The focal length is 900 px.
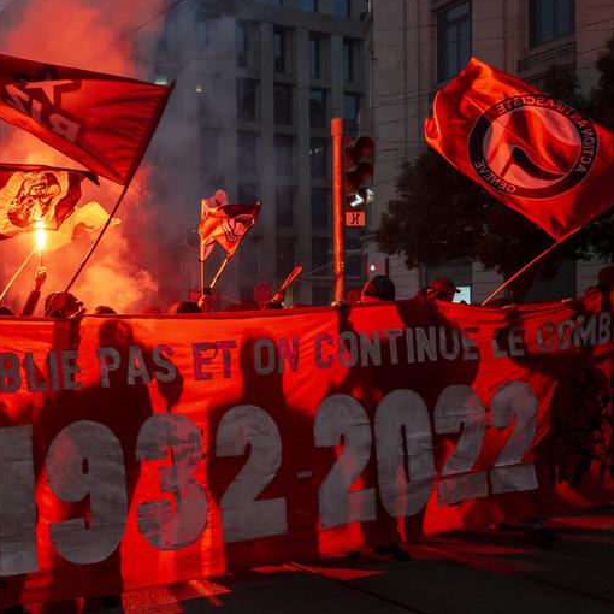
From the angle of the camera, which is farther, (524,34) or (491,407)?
(524,34)

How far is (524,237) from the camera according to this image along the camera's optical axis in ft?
53.1

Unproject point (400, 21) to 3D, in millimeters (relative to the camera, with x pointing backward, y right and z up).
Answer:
(-24873, 2568, 7874)

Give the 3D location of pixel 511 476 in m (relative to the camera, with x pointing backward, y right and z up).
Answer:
(-5.59, 1.26, -1.05)

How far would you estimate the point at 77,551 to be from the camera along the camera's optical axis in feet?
14.3

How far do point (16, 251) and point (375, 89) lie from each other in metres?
17.1

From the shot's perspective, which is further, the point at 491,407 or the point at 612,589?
the point at 491,407

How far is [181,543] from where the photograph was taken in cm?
457

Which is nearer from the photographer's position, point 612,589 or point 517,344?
point 612,589

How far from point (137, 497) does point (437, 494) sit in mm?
1822

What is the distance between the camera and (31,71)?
4935mm

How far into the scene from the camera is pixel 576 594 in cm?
464

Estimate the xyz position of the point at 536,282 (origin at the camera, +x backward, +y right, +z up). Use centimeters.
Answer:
(-2049, 520, 56)

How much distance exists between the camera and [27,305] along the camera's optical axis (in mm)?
5543

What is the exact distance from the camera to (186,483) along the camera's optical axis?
464 cm

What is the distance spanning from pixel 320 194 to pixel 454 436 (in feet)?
136

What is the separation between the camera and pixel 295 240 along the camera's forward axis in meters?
45.2

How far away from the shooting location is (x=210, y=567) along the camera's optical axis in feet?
15.2

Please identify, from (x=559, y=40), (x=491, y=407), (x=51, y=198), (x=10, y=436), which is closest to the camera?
(x=10, y=436)

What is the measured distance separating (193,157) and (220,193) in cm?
2786

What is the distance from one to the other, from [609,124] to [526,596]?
11.4 metres

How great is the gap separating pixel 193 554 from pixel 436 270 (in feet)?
65.8

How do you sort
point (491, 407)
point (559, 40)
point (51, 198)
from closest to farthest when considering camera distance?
point (491, 407) < point (51, 198) < point (559, 40)
